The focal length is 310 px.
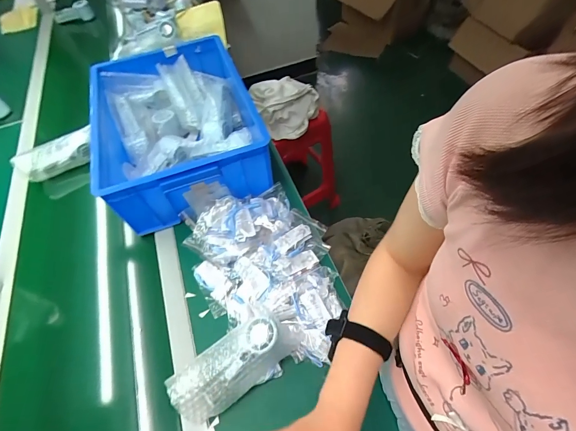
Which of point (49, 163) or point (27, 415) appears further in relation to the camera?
point (49, 163)

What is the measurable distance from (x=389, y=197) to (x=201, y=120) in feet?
5.704

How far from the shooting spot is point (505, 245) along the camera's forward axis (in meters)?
0.196

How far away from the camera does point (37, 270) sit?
78.7cm

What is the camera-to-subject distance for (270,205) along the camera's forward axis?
680mm

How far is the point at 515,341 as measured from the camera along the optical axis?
20.4cm

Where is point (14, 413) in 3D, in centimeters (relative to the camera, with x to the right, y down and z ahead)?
(-58.4, 42.3, 66.2)

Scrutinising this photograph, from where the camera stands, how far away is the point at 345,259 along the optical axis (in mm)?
1275

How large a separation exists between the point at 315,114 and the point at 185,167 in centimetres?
66.5

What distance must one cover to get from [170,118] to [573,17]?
175.1 cm

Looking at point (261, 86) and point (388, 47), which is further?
point (388, 47)

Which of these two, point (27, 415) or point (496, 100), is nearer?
point (496, 100)

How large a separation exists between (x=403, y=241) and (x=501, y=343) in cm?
16.8

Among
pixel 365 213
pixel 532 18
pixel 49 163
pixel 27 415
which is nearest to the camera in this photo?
pixel 27 415

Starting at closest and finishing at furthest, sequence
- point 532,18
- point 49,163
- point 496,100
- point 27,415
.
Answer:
point 496,100
point 27,415
point 49,163
point 532,18

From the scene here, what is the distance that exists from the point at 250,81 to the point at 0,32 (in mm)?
1267

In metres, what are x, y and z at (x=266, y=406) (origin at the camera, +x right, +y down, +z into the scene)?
(-0.036, 0.316, 0.512)

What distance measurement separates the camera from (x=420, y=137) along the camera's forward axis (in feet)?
0.957

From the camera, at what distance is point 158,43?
3.292ft

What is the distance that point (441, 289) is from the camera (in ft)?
0.832

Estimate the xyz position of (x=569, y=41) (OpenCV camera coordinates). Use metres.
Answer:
(1.247, -0.771, 1.371)

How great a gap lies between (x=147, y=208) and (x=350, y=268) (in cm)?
80.4

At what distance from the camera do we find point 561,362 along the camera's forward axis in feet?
0.591
